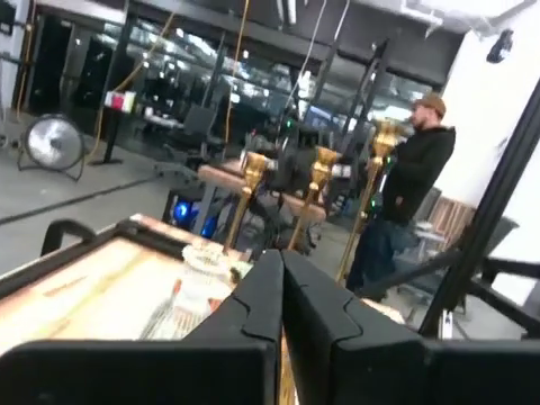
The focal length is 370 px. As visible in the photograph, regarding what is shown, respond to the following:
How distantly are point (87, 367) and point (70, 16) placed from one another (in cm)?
583.7

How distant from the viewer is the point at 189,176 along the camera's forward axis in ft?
16.806

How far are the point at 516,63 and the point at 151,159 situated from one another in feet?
14.811

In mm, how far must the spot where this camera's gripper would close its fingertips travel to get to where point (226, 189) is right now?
2007

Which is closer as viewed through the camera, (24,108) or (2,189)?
(2,189)

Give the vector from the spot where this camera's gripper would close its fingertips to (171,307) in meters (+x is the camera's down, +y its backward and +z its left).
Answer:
(0.064, -0.178, 0.083)

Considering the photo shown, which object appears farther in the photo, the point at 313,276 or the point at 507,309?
the point at 507,309

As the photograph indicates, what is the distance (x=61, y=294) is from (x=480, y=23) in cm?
494.5

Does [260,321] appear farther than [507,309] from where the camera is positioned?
No

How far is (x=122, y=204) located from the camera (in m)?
3.554

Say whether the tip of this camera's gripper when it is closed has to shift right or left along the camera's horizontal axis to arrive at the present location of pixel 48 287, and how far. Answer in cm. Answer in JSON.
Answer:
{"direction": "left", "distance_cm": 37.6}

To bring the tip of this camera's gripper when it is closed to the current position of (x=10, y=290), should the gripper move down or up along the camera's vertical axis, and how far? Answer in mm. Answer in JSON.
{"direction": "down", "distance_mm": 117}

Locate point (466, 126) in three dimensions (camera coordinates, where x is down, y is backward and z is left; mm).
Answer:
(-840, -4145, -2161)

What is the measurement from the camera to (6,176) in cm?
322.3

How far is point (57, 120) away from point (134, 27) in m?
1.783

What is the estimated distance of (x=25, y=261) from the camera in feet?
6.752

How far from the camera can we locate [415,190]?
250.2 cm

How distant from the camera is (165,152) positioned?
503.2cm

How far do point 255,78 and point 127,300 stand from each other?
445.7 centimetres

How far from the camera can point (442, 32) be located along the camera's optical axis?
441.3cm

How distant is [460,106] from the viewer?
13.662 ft

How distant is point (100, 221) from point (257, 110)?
2.578m

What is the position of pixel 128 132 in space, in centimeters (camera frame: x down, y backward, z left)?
(-99.0, -501.2, 199.4)

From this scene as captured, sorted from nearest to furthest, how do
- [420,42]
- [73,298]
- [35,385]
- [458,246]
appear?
[35,385], [73,298], [458,246], [420,42]

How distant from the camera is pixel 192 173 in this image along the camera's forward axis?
5078mm

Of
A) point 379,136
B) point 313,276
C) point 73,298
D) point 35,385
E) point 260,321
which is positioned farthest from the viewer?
point 73,298

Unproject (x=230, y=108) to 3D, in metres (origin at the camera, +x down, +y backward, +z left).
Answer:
(-1.241, -4.801, 0.538)
